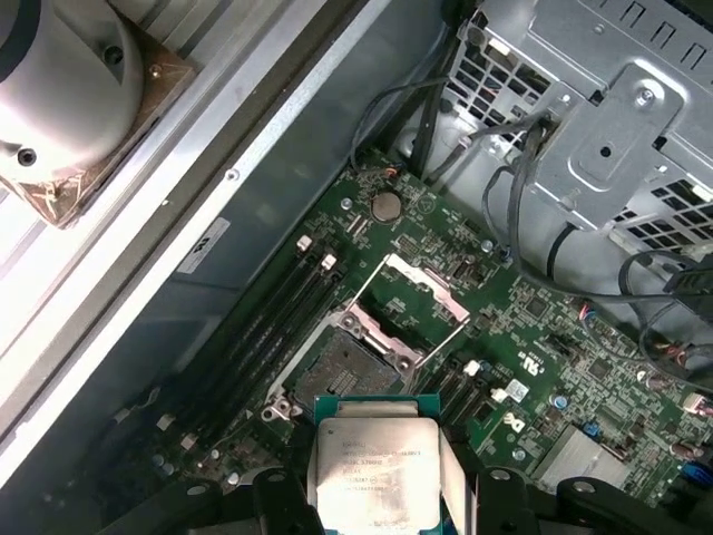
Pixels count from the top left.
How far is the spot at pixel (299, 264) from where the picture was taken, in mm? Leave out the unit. 302
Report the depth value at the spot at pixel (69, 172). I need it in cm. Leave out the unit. 32.2
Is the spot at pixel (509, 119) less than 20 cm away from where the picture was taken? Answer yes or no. No.
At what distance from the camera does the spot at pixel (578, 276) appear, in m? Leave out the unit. 0.314
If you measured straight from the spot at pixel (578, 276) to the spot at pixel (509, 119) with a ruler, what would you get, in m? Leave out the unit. 0.121
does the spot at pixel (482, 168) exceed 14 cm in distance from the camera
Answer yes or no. Yes.
